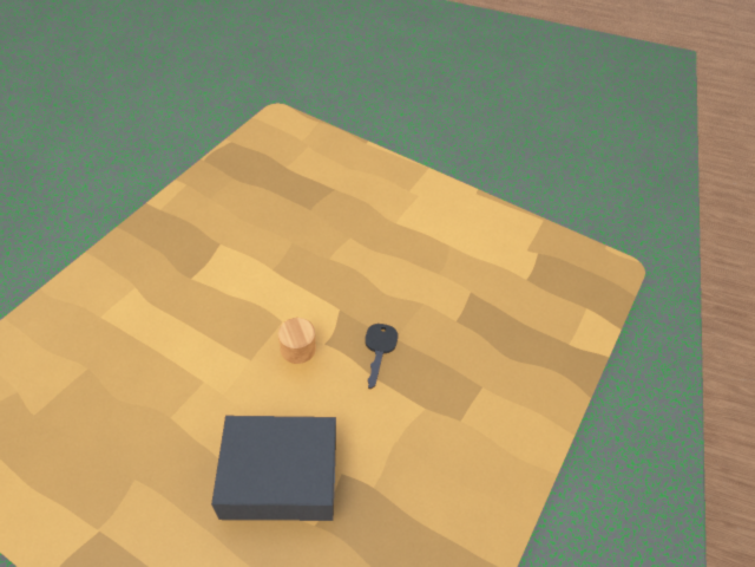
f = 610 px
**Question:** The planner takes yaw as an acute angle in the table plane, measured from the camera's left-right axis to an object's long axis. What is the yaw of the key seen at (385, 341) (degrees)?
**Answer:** 78

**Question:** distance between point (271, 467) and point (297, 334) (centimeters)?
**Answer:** 9.7

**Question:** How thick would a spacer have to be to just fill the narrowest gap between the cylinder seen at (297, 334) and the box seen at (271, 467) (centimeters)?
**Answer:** 5.4

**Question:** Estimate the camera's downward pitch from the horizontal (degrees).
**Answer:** 52

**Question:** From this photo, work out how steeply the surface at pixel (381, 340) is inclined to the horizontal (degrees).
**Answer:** 0

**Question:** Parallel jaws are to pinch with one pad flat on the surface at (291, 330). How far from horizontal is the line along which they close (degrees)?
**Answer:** 90

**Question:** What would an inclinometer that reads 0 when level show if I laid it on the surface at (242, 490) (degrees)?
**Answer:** 0

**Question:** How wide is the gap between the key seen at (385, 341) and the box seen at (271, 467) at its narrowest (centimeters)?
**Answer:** 4.1

